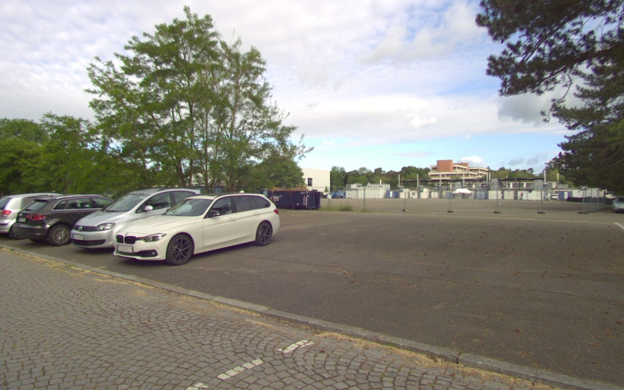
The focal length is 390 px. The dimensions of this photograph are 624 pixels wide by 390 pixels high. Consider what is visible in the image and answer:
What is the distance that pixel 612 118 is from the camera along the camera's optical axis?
37105mm

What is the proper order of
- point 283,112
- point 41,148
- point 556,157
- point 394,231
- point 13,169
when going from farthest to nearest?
point 41,148 → point 13,169 → point 556,157 → point 283,112 → point 394,231

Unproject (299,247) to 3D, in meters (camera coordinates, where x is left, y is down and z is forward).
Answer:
(0.34, 1.33, 10.24)

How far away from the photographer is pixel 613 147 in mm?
40069

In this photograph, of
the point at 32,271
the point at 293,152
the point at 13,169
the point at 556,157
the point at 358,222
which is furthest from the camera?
the point at 13,169

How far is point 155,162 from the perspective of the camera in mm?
18582

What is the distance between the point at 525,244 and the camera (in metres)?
10.2

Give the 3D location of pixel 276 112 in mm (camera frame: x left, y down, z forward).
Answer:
(2219, -4948, 23586)

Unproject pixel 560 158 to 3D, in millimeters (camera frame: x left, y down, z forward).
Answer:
(-24887, -3576, 40619)

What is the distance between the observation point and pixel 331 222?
16.9 m

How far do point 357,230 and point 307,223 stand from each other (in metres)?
3.60

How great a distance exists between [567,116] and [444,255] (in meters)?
40.1

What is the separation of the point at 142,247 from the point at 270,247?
357cm

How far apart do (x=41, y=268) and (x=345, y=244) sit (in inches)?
280

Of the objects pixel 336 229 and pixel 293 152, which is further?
pixel 293 152

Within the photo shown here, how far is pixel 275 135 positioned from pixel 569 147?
30.9 metres

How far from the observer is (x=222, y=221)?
29.8 ft

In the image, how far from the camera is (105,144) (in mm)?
16991

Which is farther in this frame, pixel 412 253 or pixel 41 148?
pixel 41 148

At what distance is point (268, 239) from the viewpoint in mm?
10612

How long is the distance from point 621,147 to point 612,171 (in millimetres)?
4188

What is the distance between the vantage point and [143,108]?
1651cm

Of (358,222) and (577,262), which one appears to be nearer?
(577,262)
